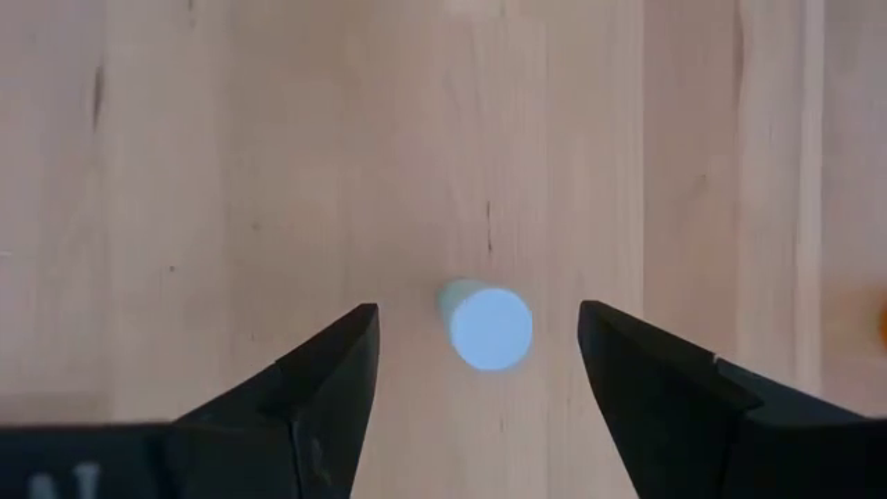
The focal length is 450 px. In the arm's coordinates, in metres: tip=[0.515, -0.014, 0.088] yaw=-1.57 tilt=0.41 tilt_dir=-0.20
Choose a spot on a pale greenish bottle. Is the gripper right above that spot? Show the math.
Pale greenish bottle: pixel (484, 323)
Spot straight below the gripper: (469, 311)
Error right in the image ≈ 0.005 m
Error up in the image ≈ -0.003 m
Image right, in the arm's axes = (cos(yaw), sin(yaw)) = (cos(-1.57), sin(-1.57)) = (0.001, -1.000)
Image up, in the arm's axes = (-sin(yaw), cos(yaw)) = (1.000, 0.001)
Move = error right * image right + error up * image up = 0.005 * (0.001, -1.000) + (-0.003) * (1.000, 0.001) = (-0.003, -0.005) m
Goal = tip + move = (0.515, -0.014) + (-0.003, -0.005) = (0.512, -0.019) m
Distance to move = sqrt((-0.003)^2 + (-0.005)^2) = 0.006 m
Lined up (within 0.02 m)? 0.006 < 0.02, so yes
